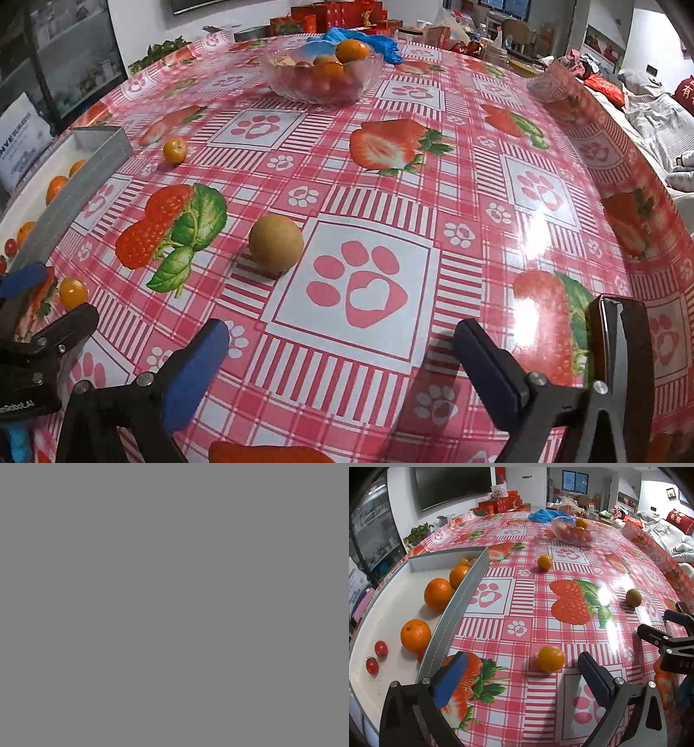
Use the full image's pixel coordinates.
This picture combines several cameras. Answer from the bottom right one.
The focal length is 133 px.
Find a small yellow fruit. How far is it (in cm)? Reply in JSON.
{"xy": [551, 661], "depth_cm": 9.9}
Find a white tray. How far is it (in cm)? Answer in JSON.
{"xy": [457, 605], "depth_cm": 12.6}
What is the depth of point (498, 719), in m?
0.08
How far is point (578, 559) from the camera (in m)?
0.22
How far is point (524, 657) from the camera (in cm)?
11.8
